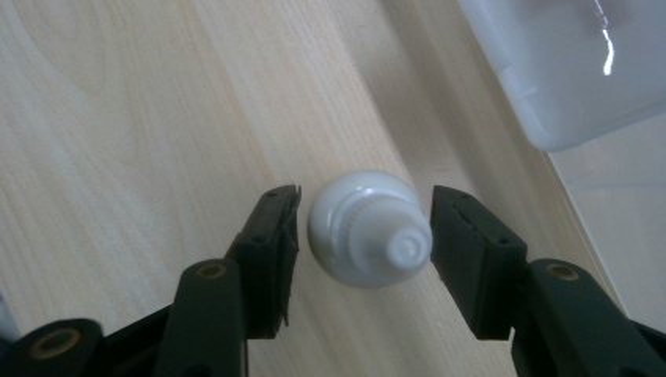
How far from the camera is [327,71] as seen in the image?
0.14m

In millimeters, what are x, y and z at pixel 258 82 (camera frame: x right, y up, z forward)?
(-29, 42, 133)

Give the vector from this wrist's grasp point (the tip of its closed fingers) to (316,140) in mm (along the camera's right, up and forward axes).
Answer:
(-15, 28, 23)

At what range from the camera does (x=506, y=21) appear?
3.30 inches

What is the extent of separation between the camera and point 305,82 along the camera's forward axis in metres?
0.14

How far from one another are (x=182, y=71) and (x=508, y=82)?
0.11m

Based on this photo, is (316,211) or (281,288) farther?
(316,211)

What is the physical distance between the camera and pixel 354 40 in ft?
0.45

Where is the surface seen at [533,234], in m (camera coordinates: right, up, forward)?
(0.084, -0.019, 0.142)

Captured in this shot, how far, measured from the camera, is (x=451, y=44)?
0.14 m

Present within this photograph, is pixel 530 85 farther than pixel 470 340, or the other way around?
pixel 470 340

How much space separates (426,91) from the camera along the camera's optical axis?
139 mm

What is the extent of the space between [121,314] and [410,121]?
5.31 inches

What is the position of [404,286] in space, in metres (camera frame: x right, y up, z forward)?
(0.029, -0.039, 0.137)

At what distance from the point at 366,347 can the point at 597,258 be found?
105 mm

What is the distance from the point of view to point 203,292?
0.06 metres

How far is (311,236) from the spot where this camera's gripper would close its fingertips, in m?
0.03

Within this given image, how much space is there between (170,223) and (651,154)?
20.2 centimetres

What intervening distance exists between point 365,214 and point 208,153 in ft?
0.22

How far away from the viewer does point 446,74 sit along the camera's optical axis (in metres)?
0.14

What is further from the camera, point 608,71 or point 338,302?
point 338,302

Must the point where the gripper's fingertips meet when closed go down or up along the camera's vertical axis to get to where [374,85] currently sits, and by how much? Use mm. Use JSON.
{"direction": "up", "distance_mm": 50}

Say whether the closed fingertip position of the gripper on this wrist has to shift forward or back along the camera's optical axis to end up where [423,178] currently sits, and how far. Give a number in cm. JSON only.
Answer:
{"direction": "forward", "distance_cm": 2.6}

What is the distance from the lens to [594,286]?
0.06 metres

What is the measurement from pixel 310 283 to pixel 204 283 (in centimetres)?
7.4
